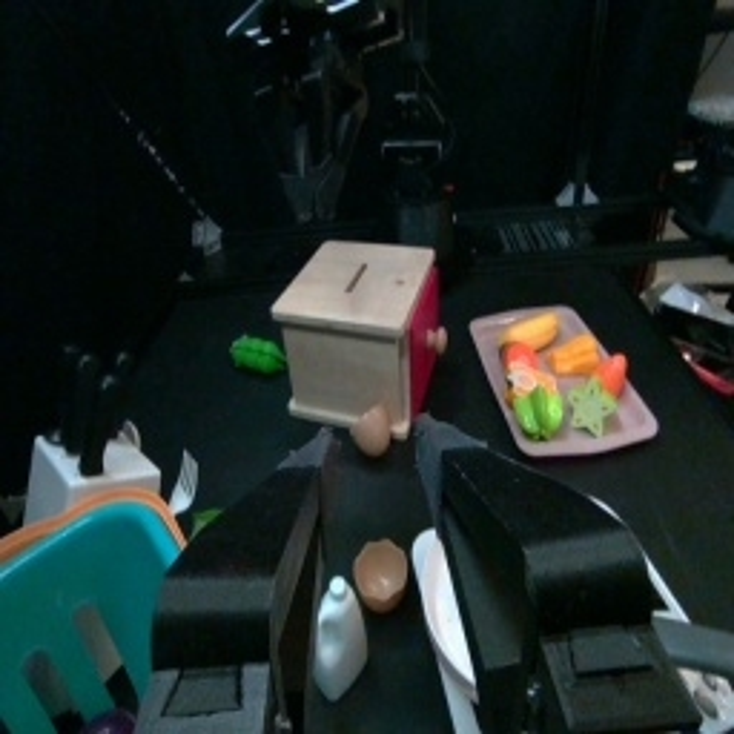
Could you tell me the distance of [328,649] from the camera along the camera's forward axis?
0.309 m

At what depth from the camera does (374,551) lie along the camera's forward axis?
37.2 centimetres

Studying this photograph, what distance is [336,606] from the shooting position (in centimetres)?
30.6

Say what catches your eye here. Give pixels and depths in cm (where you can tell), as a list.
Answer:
- drawer (359, 316)
- egg (371, 431): 46.9 cm
- fruit tray (574, 377)
